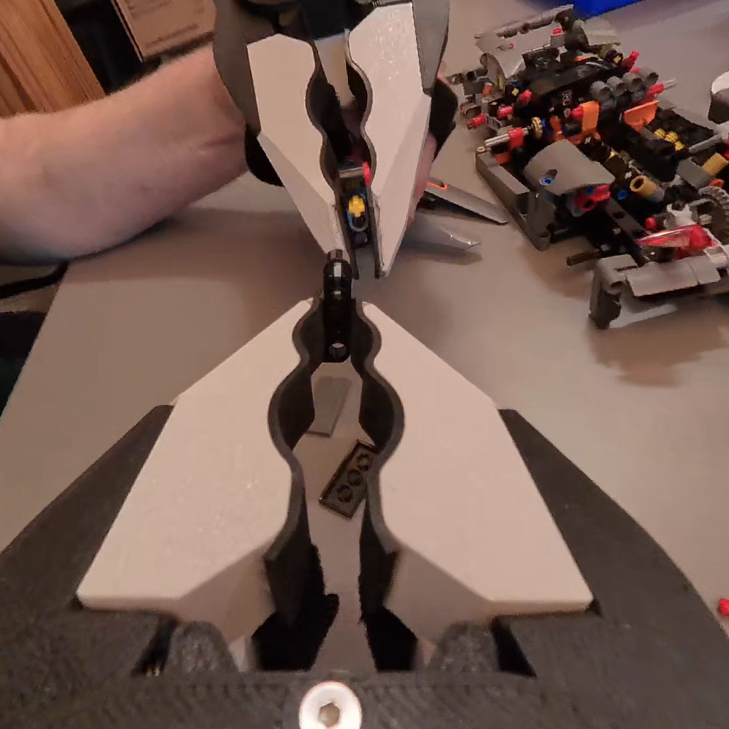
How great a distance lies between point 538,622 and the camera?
0.063m

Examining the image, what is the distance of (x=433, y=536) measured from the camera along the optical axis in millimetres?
72

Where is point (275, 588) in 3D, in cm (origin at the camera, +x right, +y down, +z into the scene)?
(-1.3, 3.1, 7.1)

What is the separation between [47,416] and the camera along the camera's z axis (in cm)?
28.2

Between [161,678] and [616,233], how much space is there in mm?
257

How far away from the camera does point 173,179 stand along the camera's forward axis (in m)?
0.335

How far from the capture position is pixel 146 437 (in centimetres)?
8.6

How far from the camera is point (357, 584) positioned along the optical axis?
19.1 cm

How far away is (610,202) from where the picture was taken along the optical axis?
0.857 feet

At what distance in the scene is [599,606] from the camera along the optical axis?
0.216 feet

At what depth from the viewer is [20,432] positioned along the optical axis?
27.7 centimetres

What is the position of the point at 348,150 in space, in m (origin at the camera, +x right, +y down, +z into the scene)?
(-0.009, -0.098, 0.238)

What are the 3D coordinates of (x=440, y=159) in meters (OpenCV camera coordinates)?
(0.051, -0.144, 0.370)
